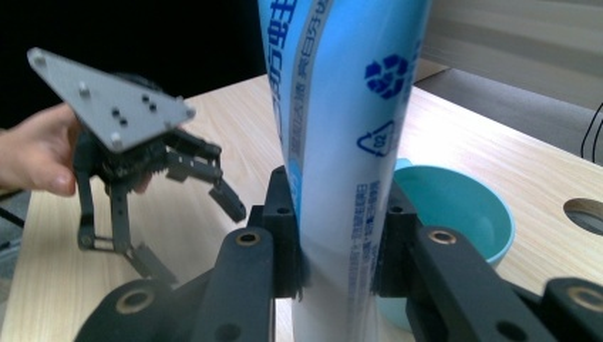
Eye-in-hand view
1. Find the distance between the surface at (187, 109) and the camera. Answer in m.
0.219
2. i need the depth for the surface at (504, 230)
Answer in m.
0.187
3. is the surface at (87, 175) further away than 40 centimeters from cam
Nope.
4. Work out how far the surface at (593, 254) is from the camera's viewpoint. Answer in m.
0.267
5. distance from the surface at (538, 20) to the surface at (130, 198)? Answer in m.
1.473
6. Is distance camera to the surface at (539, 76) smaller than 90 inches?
Yep.
